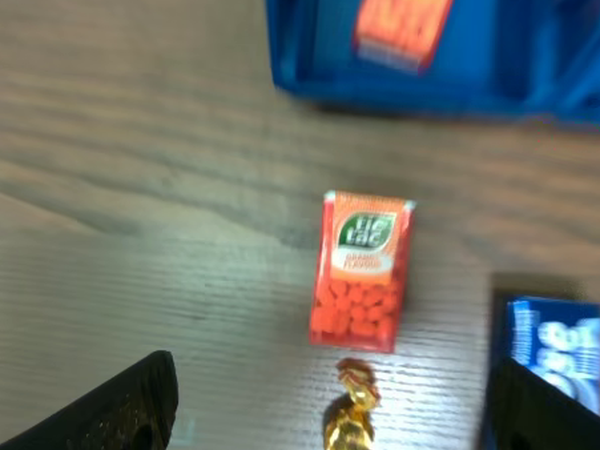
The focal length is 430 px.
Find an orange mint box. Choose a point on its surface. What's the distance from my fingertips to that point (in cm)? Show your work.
Where the fingertips would meet: pixel (324, 383), depth ~ 9.6 cm
Orange mint box: pixel (361, 272), depth ~ 17.4 cm
Ahead = object depth - fingertip depth = 17.4 - 9.6 = 7.8 cm
Right of the fingertips ~ 1.5 cm
Down from the fingertips ~ -1.6 cm
Distance = sqrt(ahead**2 + right**2 + down**2) = sqrt(7.8**2 + 1.5**2 + (-1.6)**2) = 8.1 cm
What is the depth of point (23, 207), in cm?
19.4
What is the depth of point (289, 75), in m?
0.156
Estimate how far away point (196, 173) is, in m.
0.193
